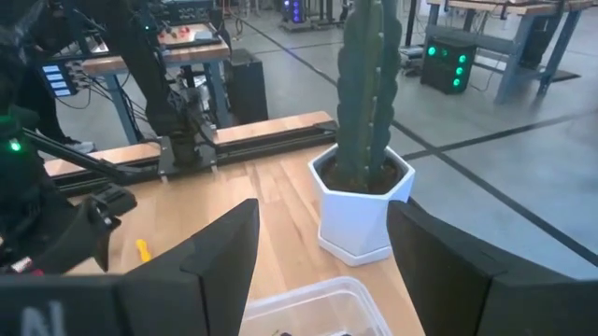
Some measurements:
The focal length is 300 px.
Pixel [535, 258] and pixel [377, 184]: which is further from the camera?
Pixel [535, 258].
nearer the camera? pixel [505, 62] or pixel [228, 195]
Pixel [228, 195].
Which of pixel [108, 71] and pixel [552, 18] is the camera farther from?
Pixel [552, 18].
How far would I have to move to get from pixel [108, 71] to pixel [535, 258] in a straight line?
2.38 m.
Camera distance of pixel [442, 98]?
3.15 m.
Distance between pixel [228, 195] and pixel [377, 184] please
0.31 m.
